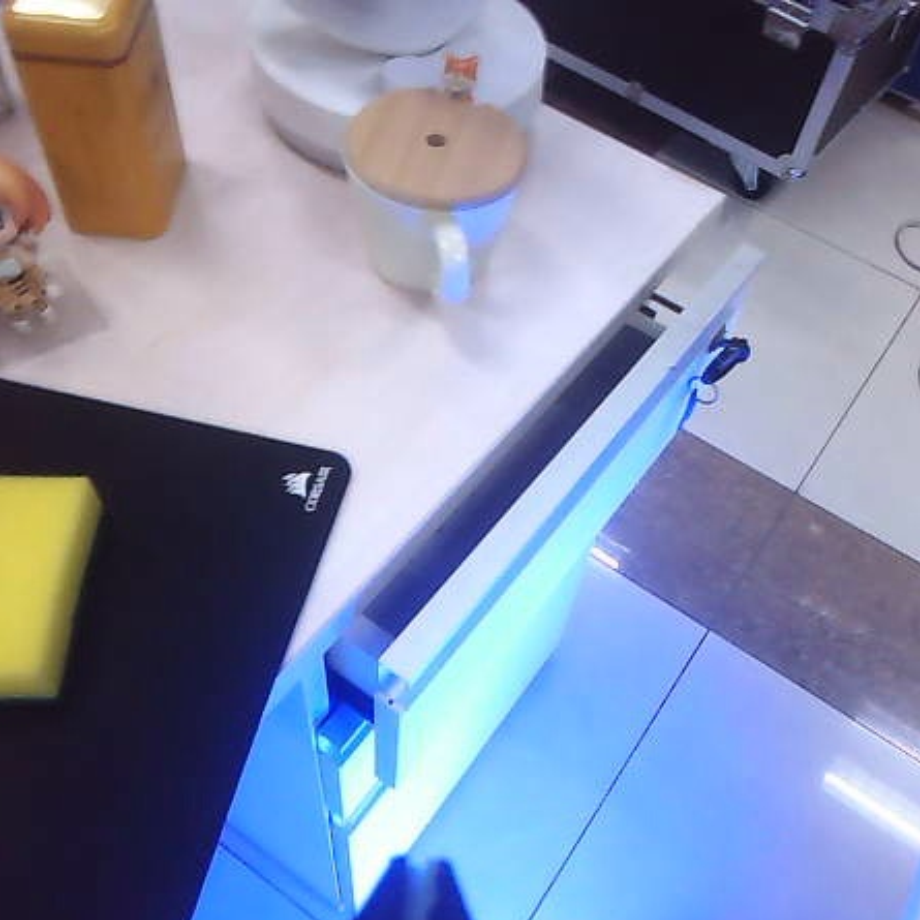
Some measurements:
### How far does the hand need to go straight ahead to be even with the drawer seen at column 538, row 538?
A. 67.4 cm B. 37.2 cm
B. 37.2 cm

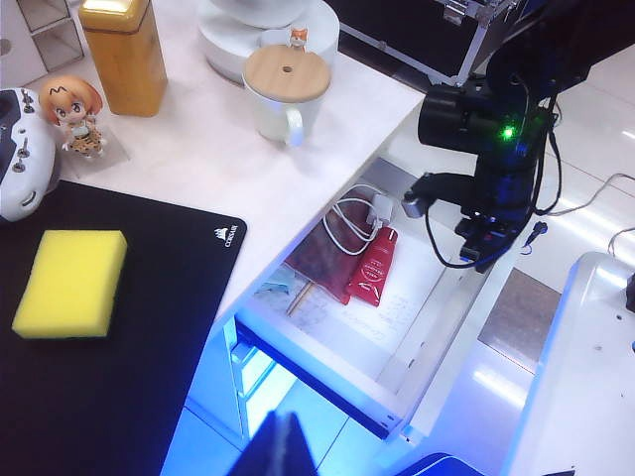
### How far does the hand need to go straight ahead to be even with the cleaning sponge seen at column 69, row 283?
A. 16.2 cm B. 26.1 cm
B. 26.1 cm

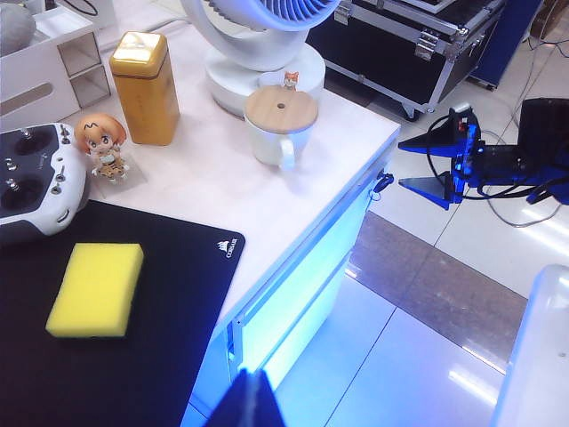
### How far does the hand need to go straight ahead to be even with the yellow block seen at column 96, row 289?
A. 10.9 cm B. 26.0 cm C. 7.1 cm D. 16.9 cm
B. 26.0 cm

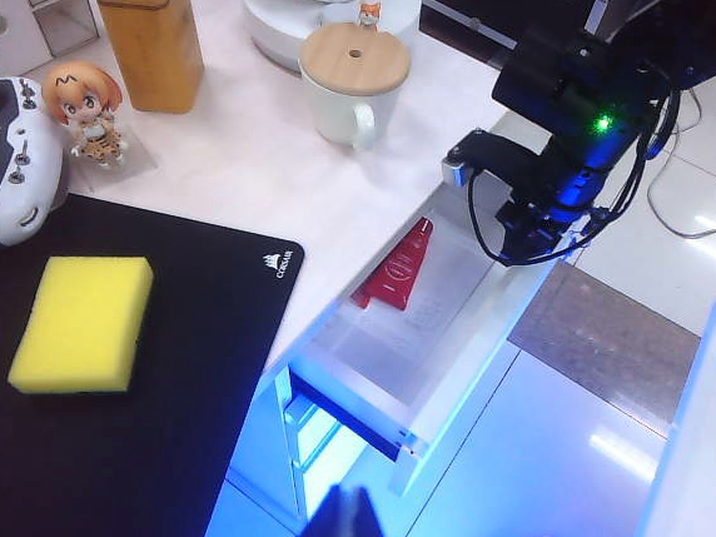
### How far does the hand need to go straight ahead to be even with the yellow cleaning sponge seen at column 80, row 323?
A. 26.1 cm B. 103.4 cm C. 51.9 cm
A. 26.1 cm

